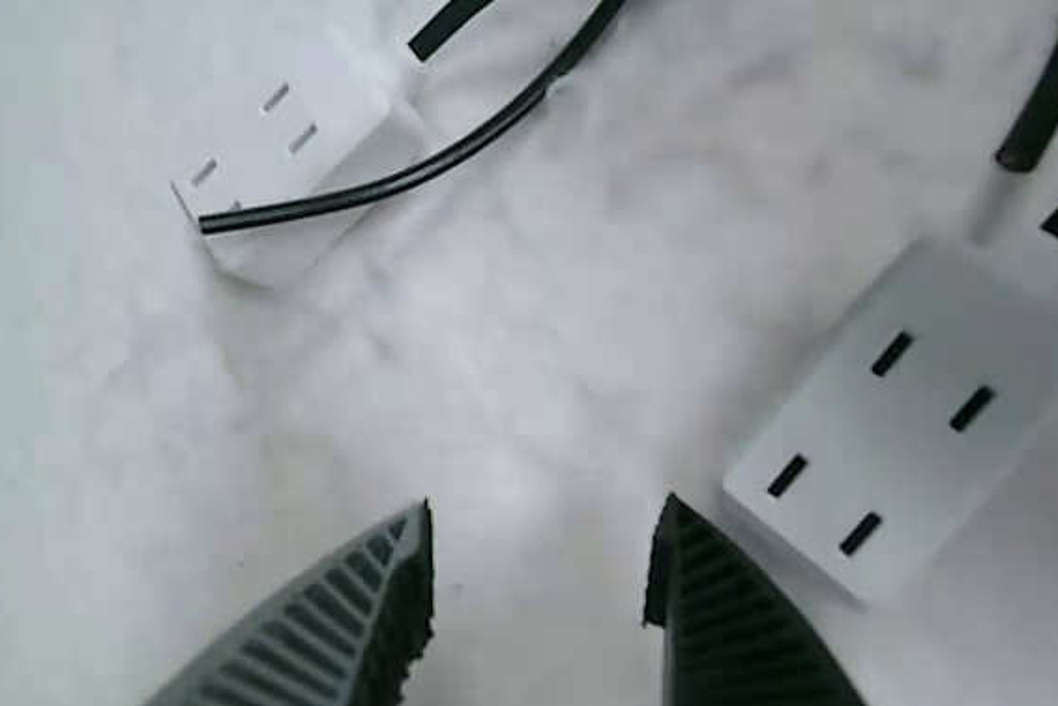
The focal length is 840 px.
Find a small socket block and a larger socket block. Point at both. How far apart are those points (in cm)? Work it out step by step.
Small socket block: at (287, 148), depth ~ 16.1 cm
Larger socket block: at (897, 420), depth ~ 13.0 cm
Gap in the image plane ~ 11.2 cm
Depth gap = 16.1 - 13.0 = 3.1 cm
Total distance = sqrt(gap in the image plane**2 + depth gap**2) = sqrt(11.2**2 + 3.1**2) = 11.6 cm
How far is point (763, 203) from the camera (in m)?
0.142
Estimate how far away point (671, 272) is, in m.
0.147
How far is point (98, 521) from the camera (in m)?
0.194
